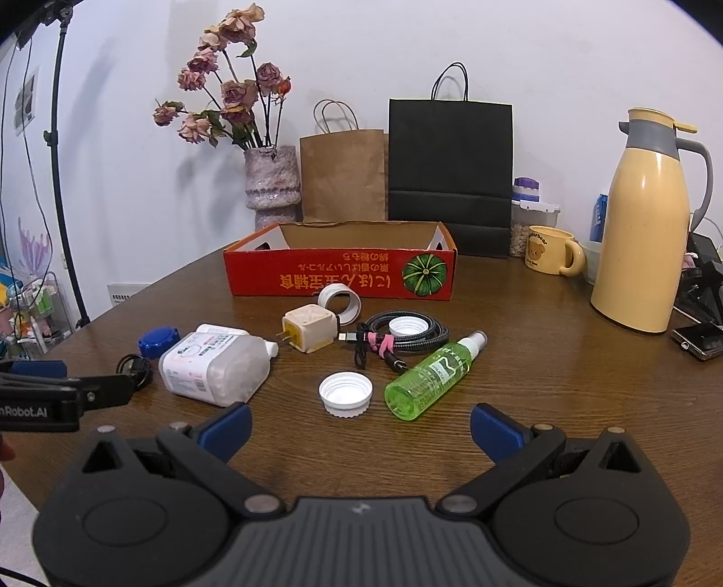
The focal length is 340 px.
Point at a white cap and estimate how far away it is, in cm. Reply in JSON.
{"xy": [345, 392], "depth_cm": 25.0}
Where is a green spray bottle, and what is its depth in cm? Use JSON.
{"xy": [410, 394], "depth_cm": 22.8}
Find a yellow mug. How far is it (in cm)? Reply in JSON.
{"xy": [553, 251], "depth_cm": 52.8}
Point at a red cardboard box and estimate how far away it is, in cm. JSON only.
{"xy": [382, 259], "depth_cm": 42.1}
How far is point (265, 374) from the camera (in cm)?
28.5
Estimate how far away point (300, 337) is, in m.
0.322
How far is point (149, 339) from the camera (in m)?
0.326
